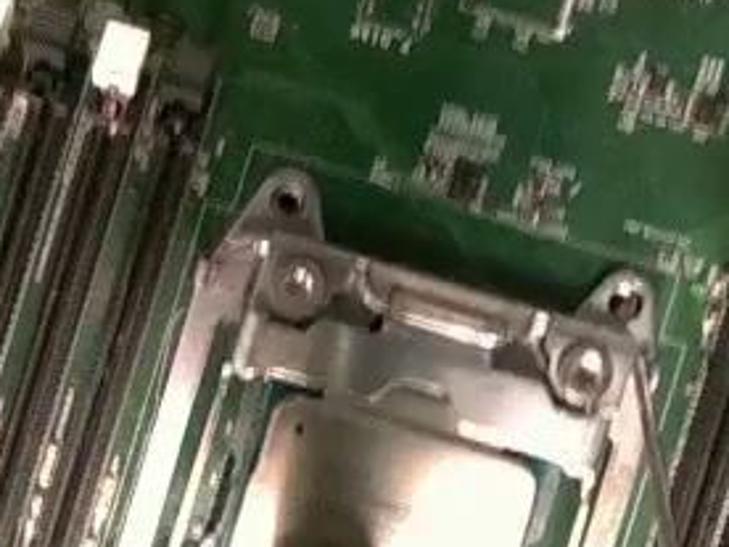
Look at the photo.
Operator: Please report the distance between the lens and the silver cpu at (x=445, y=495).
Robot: 16.2 centimeters.
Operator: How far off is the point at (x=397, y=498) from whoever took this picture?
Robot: 16.1 centimeters.
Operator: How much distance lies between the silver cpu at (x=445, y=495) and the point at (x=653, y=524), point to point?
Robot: 3.5 centimeters.
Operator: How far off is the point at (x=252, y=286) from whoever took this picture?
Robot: 16.1 centimeters.
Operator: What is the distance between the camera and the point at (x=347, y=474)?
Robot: 16.1 centimeters.
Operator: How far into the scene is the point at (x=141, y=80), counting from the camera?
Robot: 14.8 centimeters.
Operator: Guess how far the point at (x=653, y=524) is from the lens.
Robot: 17.2 centimeters.
